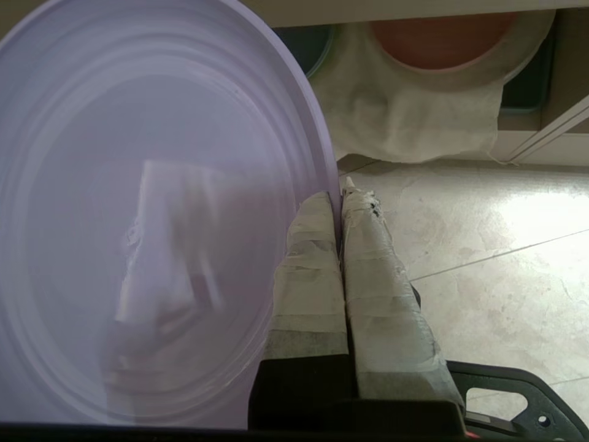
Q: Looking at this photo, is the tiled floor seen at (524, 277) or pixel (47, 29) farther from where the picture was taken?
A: tiled floor seen at (524, 277)
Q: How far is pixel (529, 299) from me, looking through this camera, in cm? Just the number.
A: 90.5
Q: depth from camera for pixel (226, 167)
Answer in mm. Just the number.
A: 169
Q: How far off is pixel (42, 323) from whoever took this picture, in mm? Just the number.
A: 186
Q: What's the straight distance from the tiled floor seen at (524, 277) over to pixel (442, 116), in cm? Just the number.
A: 55.2
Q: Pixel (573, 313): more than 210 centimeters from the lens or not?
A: no
